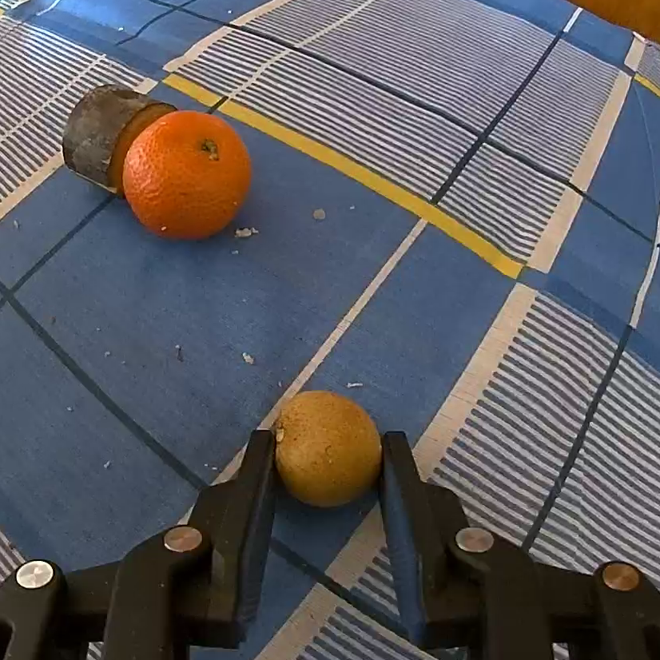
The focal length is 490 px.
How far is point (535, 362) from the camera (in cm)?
13.3
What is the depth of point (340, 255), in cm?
14.9
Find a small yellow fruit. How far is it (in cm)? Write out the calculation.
Pixel: (326, 436)
Edges: (325, 391), (331, 506)
Size in the image = √((331 - 325)² + (506 - 391)²) = 115 px
Real size ≈ 2.6 cm
Distance = focal length × real size / size in the image = 490 × 2.6 / 115 = 11.1 cm
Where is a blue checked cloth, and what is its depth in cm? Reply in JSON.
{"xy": [623, 317], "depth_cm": 14.0}
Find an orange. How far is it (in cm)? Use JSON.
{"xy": [188, 169], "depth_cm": 12.7}
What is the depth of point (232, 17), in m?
0.209
